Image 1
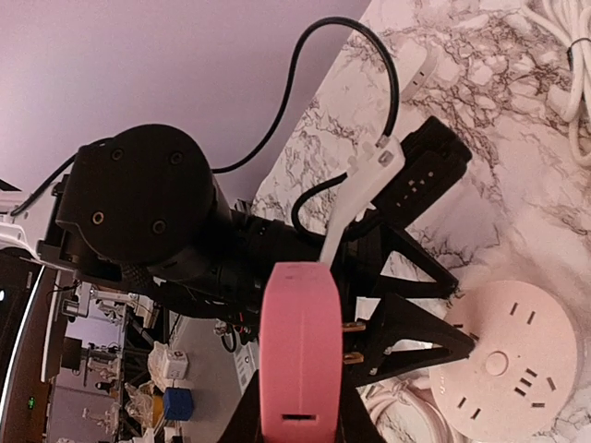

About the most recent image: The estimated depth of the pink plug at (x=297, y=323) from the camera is 6.1 centimetres.
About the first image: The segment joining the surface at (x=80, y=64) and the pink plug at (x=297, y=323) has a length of 59.8 centimetres.
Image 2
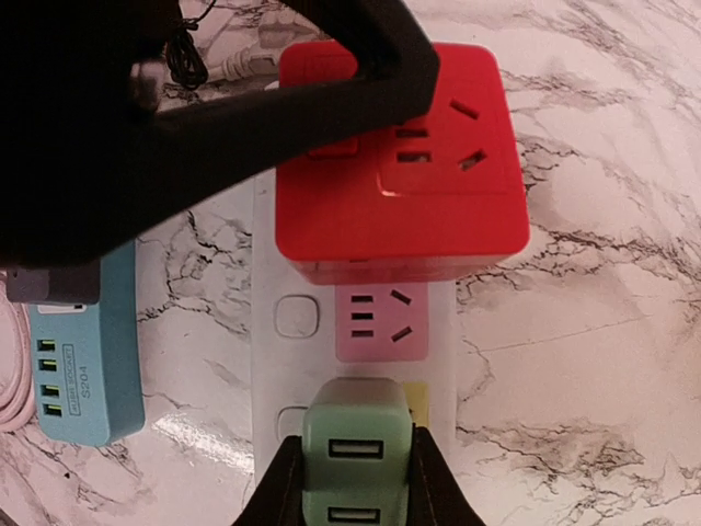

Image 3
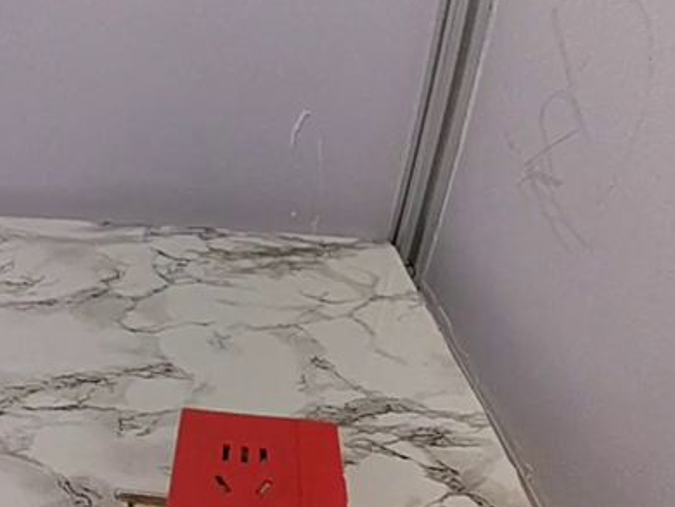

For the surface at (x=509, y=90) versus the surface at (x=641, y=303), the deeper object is the surface at (x=509, y=90).
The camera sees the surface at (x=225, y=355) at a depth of 33.4 centimetres.
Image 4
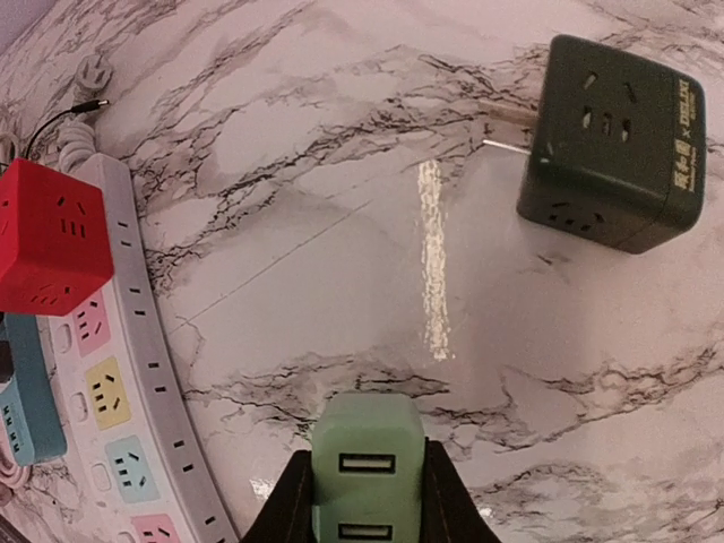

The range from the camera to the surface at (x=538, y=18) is 15.8 centimetres.
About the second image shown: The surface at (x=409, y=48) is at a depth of 6.7 centimetres.
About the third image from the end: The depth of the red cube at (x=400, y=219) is 8.1 centimetres.
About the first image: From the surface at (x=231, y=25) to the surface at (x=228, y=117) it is 17.4 centimetres.
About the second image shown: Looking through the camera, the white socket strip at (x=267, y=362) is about 13.4 centimetres away.
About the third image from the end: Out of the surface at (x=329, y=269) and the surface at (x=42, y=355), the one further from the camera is the surface at (x=42, y=355).
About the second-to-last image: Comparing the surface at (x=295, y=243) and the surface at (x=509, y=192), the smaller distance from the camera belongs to the surface at (x=509, y=192).
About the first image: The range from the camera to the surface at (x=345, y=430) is 6.1 centimetres.
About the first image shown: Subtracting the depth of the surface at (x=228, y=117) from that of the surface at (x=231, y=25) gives -10.1 centimetres.
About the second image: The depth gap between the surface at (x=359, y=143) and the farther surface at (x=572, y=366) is 7.5 centimetres.
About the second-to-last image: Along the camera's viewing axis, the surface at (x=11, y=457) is 23.2 centimetres out.
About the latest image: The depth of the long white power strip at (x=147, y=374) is 17.1 centimetres.
